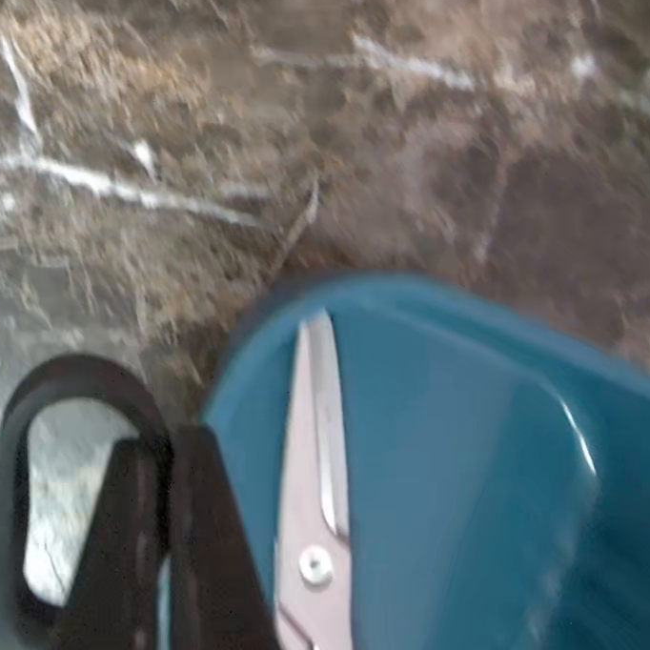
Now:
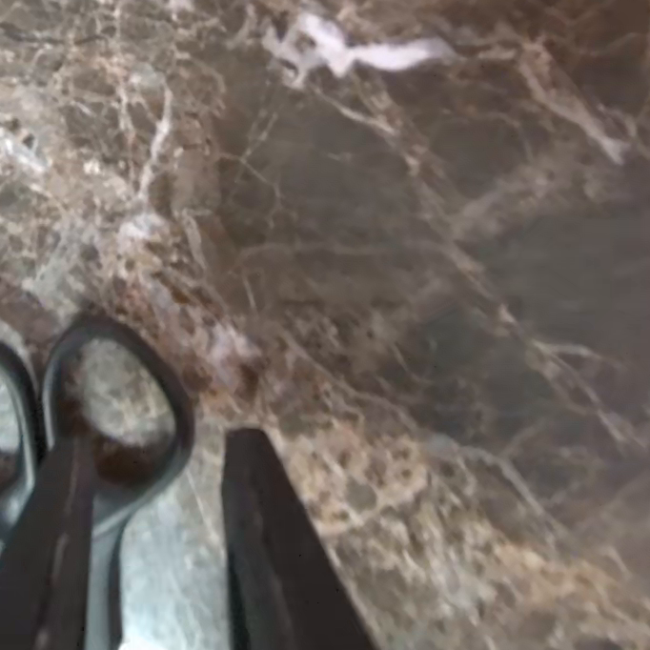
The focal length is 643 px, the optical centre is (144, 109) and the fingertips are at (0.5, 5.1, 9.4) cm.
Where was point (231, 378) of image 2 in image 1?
out of view
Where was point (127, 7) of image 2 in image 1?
out of view
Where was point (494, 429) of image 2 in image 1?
[118, 7]
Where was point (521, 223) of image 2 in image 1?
out of view
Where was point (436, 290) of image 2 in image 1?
out of view
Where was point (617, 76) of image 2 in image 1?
out of view
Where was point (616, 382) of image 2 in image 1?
out of view
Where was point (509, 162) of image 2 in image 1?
out of view
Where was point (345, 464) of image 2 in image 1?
[50, 34]
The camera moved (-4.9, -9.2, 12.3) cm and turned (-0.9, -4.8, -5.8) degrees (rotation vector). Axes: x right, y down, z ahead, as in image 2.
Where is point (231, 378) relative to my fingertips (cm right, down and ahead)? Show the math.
In image 1: out of view, so can't triangulate
Depth ≈ 11.9 cm
Right of the camera ≈ 1.6 cm
Down from the camera ≈ 4.6 cm
Offset = (right, down, depth) − fingertips = (1.6, 4.6, 11.9) − (0.5, 5.1, 9.4) = (1.1, -0.5, 2.5) cm
Between the fingers? no
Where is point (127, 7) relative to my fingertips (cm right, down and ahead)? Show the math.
In image 1: out of view, so can't triangulate
Depth ≈ 12.2 cm
Right of the camera = (x − centre x) × depth ÷ focal length = (127 − 144) × 12.2 ÷ 643 = -0.3 cm
Down from the camera = (y − centre y) × depth ÷ focal length = (7 − 109) × 12.2 ÷ 643 = -1.9 cm
Offset = (right, down, depth) − fingertips = (-0.3, -1.9, 12.2) − (0.5, 5.1, 9.4) = (-0.8, -7.0, 2.8) cm
Between the fingers? no
